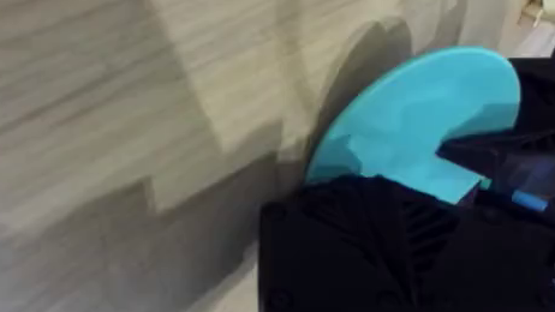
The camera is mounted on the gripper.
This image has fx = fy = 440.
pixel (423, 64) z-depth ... 0.199 metres.
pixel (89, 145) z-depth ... 0.094 metres.
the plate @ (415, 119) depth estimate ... 0.209 metres.
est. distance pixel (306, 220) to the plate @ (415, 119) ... 0.087 metres.
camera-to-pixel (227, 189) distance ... 0.146 metres.
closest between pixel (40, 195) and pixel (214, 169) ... Pixel (40, 195).
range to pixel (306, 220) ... 0.153 metres.
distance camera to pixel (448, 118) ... 0.211 metres.
